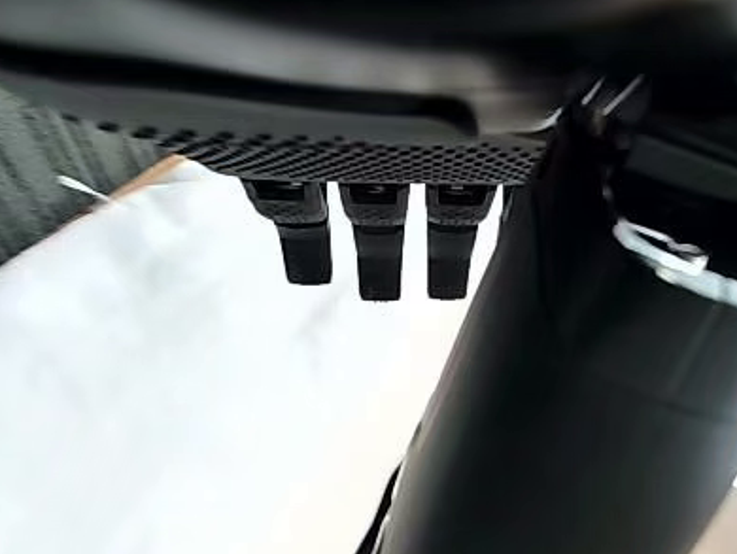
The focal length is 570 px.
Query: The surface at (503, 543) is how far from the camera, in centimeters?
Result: 6.9
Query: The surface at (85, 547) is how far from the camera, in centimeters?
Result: 31.6
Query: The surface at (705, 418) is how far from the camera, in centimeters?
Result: 5.6
